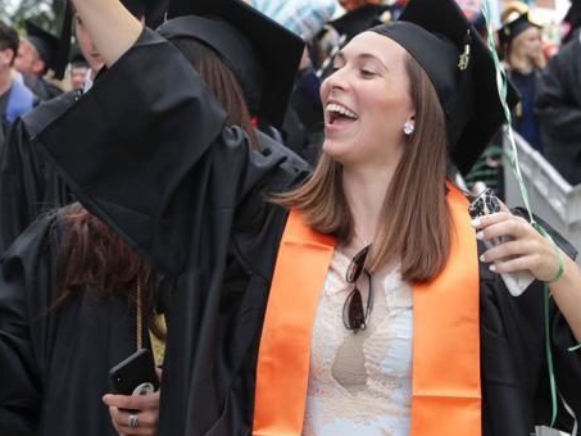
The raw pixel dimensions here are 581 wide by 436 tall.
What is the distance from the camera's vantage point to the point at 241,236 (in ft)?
10.7

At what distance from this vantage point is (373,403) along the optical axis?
3.05m

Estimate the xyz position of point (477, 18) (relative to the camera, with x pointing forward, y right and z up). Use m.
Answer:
(14.33, 1.56, 1.66)

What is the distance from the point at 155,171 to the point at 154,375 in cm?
40

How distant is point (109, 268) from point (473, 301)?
81 cm

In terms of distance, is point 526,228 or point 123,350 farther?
point 123,350

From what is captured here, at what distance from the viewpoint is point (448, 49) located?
3368mm

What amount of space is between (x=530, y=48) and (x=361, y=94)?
9374 mm

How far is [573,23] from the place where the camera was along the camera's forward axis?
38.8 feet

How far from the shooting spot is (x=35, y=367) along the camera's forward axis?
3.55m

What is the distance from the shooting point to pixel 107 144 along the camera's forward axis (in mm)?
3205

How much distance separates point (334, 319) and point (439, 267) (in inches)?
8.3

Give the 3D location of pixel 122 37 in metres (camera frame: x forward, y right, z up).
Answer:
(3.17, -0.31, 0.33)

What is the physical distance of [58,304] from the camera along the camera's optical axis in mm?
3509

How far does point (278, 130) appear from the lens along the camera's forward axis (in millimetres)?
6290

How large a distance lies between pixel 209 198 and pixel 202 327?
0.82 feet

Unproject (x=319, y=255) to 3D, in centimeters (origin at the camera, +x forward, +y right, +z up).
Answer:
(313, 5, -7)

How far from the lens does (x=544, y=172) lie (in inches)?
453

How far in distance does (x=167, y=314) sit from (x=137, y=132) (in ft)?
1.19
